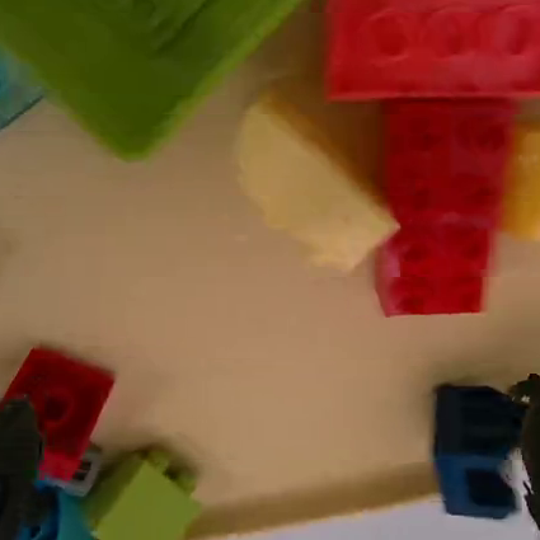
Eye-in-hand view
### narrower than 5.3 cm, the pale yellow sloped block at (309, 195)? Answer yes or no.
Yes.

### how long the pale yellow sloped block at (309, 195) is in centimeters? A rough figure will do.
5 cm.

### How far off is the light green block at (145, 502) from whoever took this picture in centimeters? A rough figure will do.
19 cm.

